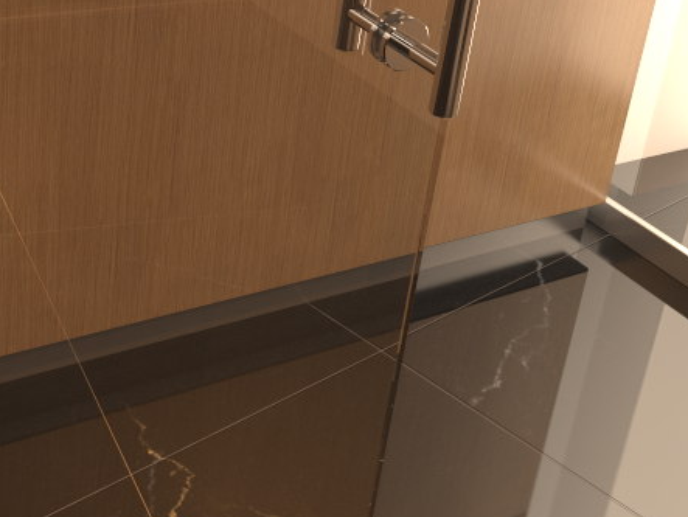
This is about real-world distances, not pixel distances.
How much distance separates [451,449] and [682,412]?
0.56 meters

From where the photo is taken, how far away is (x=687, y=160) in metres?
3.34

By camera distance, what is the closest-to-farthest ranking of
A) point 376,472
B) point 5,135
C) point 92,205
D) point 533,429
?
point 5,135 < point 92,205 < point 376,472 < point 533,429

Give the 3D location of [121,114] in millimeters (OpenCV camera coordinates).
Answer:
(-161, -106, 1023)

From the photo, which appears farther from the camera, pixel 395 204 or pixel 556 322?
pixel 556 322

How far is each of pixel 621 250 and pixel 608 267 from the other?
0.11m

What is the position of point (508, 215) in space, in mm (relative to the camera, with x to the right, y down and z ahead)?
(398, -105, 3317)

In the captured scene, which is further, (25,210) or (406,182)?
(406,182)

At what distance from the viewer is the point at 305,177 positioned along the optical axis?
1.16 m

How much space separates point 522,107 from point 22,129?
2273 mm

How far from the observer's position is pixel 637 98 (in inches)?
135

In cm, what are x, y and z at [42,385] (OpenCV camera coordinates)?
(-23, 10, 111)

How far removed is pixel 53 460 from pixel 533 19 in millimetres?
2097

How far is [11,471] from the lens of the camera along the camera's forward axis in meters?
1.14

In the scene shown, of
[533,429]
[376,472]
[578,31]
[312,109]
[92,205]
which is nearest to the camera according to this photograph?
[92,205]

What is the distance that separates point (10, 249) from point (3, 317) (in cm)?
6

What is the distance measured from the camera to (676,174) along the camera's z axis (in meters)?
3.38

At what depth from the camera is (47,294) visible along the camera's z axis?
1068mm

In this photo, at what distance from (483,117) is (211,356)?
1.98 m

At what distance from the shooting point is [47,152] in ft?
3.29

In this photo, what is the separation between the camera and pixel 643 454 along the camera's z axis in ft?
9.17

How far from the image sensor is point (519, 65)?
308 cm

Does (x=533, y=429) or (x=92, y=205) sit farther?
(x=533, y=429)
